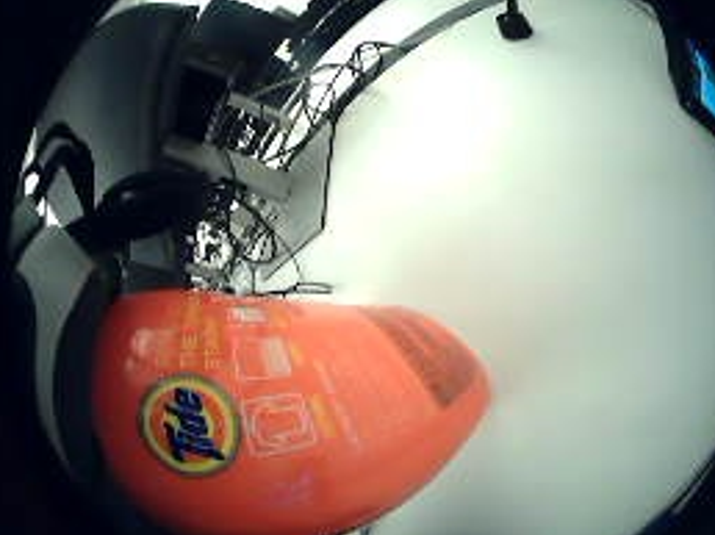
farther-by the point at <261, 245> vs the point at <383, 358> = 14 inches
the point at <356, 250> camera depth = 8 inches
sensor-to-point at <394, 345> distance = 3 inches
